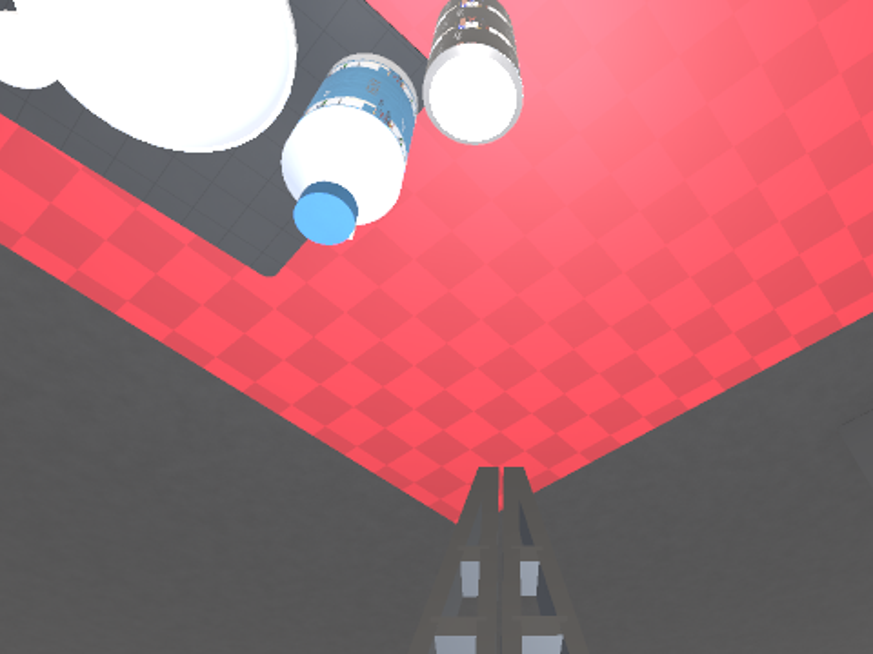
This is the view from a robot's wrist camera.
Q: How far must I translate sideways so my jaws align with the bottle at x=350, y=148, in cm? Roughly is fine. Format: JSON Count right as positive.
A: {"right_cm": -8}
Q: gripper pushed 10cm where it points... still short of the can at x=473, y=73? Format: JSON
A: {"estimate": true}
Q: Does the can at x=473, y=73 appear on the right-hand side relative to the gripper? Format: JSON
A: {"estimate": false}
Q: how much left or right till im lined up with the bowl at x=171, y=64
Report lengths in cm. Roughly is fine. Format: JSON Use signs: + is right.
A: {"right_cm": -23}
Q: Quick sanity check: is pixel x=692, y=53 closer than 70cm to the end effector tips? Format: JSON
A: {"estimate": true}
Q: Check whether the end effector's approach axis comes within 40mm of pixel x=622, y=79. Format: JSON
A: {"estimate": false}
